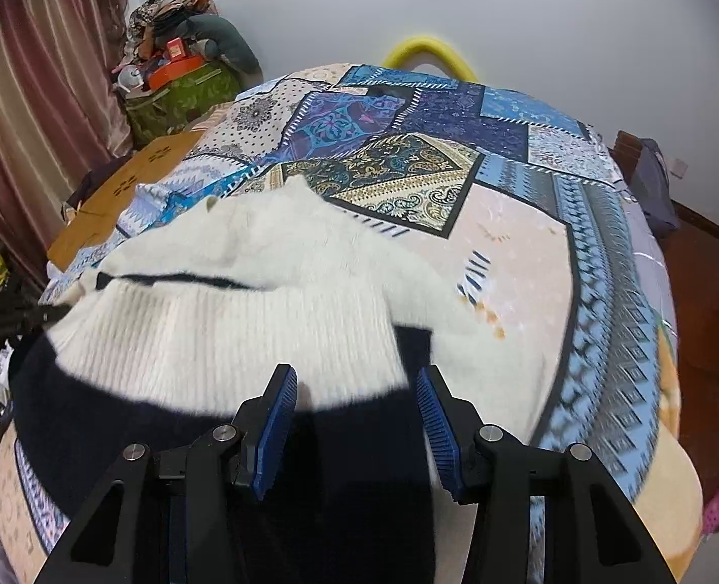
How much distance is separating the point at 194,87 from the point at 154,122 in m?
0.308

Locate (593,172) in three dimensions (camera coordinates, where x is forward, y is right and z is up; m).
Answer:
(0.306, 0.308, 0.159)

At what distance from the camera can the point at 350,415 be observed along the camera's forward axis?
0.394 feet

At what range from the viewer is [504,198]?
236mm

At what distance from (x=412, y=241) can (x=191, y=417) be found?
0.561ft

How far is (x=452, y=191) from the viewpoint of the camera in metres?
0.241

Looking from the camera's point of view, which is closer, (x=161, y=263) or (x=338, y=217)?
(x=338, y=217)

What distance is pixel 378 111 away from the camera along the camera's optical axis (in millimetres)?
481

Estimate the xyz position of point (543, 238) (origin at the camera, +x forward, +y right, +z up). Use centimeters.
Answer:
(20.6, 13.9, 4.1)

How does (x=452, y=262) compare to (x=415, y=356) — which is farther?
(x=452, y=262)

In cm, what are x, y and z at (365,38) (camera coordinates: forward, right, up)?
(103.2, 2.9, 109.6)

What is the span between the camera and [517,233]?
0.687ft

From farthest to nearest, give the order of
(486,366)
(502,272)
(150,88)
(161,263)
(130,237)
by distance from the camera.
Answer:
(150,88) → (130,237) → (161,263) → (502,272) → (486,366)

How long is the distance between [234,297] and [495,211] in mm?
198

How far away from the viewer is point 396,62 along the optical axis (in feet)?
3.520

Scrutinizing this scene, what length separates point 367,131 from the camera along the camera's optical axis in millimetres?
451

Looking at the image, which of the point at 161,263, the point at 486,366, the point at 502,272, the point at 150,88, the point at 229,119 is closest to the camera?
the point at 486,366

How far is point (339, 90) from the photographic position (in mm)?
541

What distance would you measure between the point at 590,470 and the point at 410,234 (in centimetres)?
18.3

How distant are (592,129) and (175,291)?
67.6cm

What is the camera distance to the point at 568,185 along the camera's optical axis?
0.283 m

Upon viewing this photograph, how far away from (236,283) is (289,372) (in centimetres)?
11.4

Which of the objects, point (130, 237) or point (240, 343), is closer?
point (240, 343)
